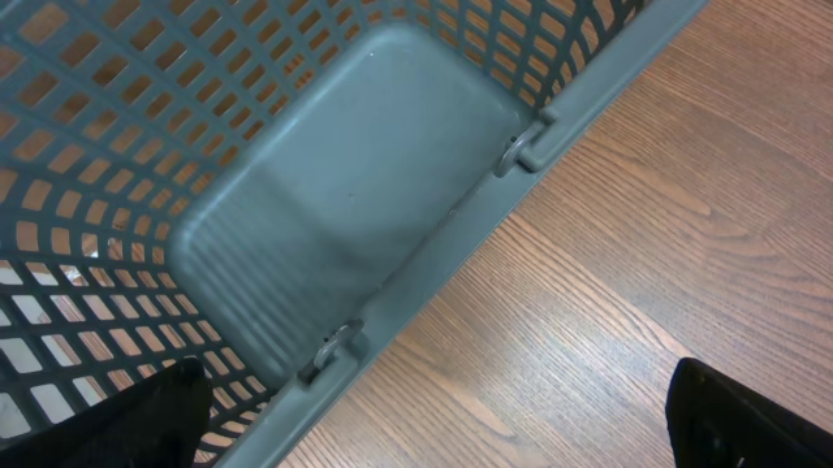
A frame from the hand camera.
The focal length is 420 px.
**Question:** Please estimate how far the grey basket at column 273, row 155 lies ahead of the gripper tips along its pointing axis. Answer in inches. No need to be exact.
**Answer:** 15 in

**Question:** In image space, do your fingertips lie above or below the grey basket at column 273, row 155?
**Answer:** below

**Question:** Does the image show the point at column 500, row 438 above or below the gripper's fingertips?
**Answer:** below

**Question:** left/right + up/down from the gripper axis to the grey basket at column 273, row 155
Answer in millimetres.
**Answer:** left 155 mm, then down 48 mm

